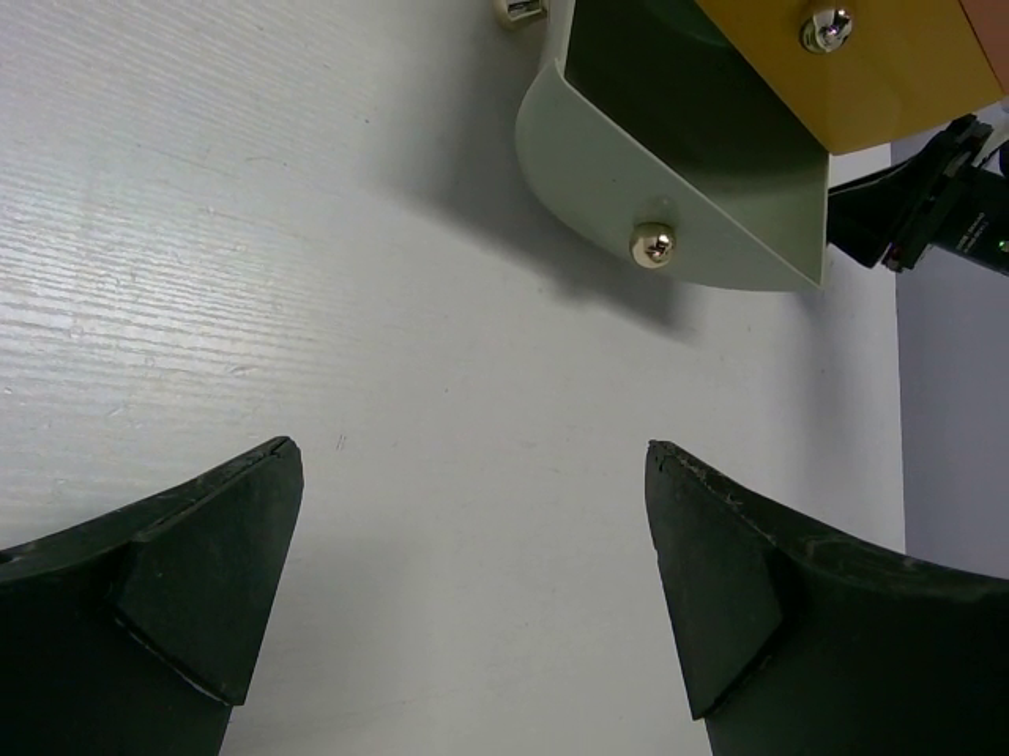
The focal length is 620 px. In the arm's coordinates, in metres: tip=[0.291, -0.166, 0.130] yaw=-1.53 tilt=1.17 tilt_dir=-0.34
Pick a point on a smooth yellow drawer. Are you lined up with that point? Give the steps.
Smooth yellow drawer: pixel (912, 70)
Where the gripper would land if lowered straight down: (277, 460)
Gap right in the image ≈ 0.225 m
Gap up in the image ≈ 0.183 m
Image right, in the arm's axes = (cos(yaw), sin(yaw)) = (cos(-1.53), sin(-1.53)) = (0.041, -0.999)
Image up, in the arm's axes = (-sin(yaw), cos(yaw)) = (0.999, 0.041)
Move = gap right × image right + gap up × image up = 0.225 × (0.041, -0.999) + 0.183 × (0.999, 0.041) = (0.192, -0.217) m
Target = tip + move = (0.291, -0.166) + (0.192, -0.217) = (0.483, -0.383) m
Length of the move = √(0.192² + (-0.217)²) = 0.290 m
Lined up (within 0.02 m)? 0.290 ≥ 0.02, so no
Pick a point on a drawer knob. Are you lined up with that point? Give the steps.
Drawer knob: pixel (828, 27)
Where the gripper would land if lowered straight down: (277, 460)
Gap right in the image ≈ 0.166 m
Gap up in the image ≈ 0.182 m
Image right, in the arm's axes = (cos(yaw), sin(yaw)) = (cos(-1.53), sin(-1.53)) = (0.041, -0.999)
Image up, in the arm's axes = (-sin(yaw), cos(yaw)) = (0.999, 0.041)
Move = gap right × image right + gap up × image up = 0.166 × (0.041, -0.999) + 0.182 × (0.999, 0.041) = (0.189, -0.158) m
Target = tip + move = (0.291, -0.166) + (0.189, -0.158) = (0.480, -0.324) m
Length of the move = √(0.189² + (-0.158)²) = 0.246 m
Lined up (within 0.02 m)? 0.246 ≥ 0.02, so no
